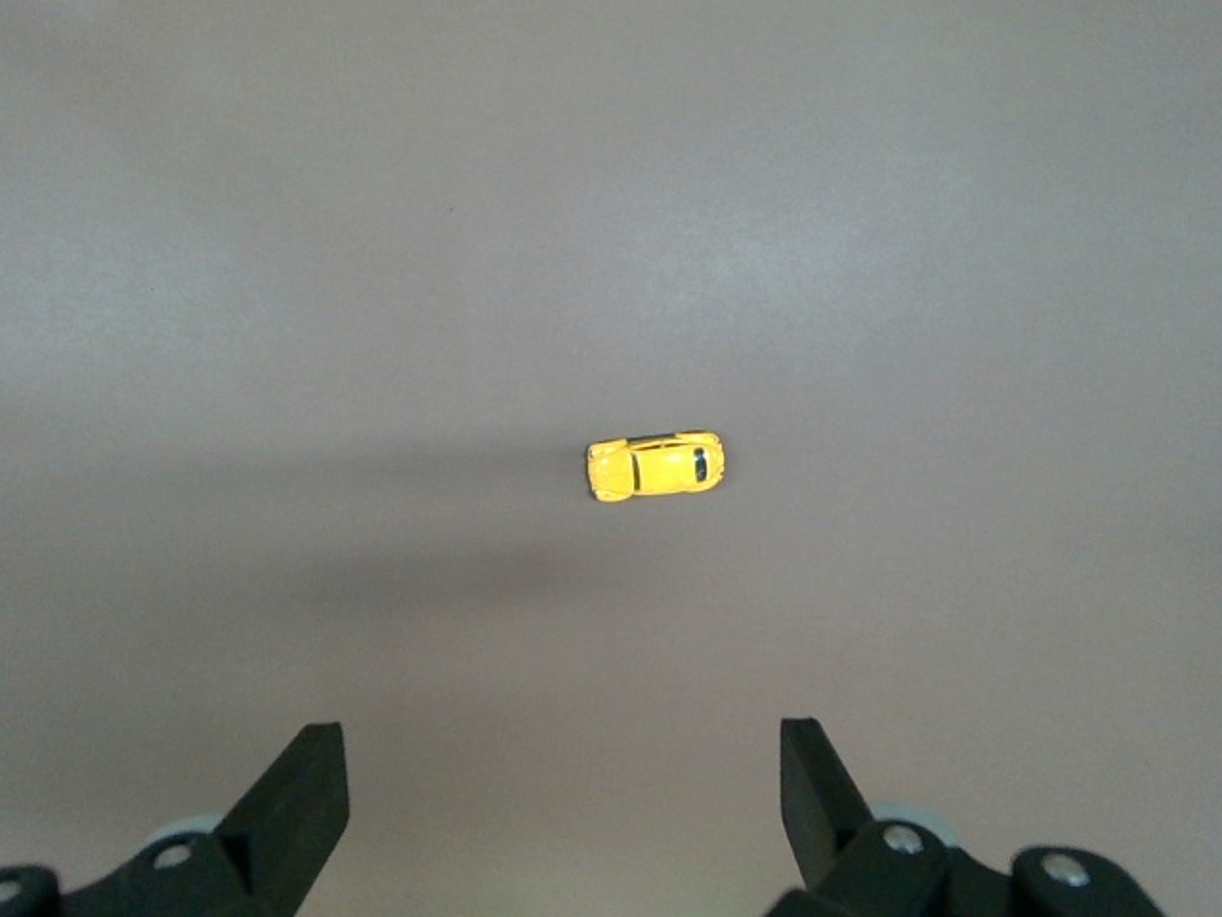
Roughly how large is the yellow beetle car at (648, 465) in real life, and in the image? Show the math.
Physical size ≈ 10.7 cm
Edges: (588, 473), (724, 457)
Size in pixels = sqrt((724 - 588)^2 + (473 - 457)^2) = 137 px
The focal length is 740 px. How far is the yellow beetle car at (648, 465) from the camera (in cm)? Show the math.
Depth = focal length * physical size / size in pixels = 740 * 10.7 / 137 = 57.8 cm
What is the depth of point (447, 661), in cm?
63.2
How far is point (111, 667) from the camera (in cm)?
64.0
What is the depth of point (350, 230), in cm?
57.8
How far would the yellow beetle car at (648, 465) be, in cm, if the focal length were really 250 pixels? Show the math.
Depth = focal length * physical size / size in pixels = 250 * 10.7 / 137 = 19.5 cm
